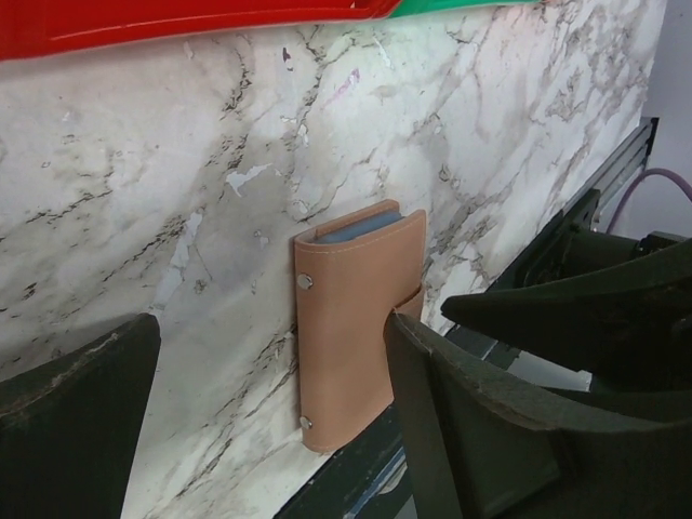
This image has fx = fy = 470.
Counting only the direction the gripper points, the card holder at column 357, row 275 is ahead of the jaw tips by 40 mm.
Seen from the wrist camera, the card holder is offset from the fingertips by 33 mm right.
